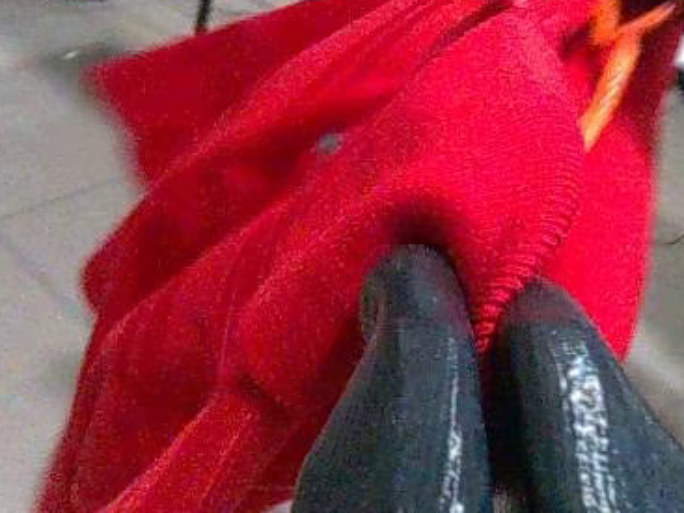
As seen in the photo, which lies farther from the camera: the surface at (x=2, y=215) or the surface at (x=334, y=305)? The surface at (x=2, y=215).
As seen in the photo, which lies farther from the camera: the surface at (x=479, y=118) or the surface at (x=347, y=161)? The surface at (x=347, y=161).
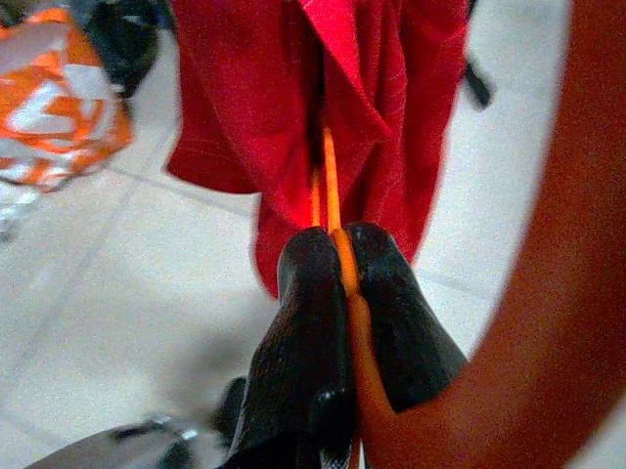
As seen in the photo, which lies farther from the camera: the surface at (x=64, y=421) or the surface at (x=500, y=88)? The surface at (x=500, y=88).
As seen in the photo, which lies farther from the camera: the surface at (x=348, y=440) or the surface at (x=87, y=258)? The surface at (x=87, y=258).
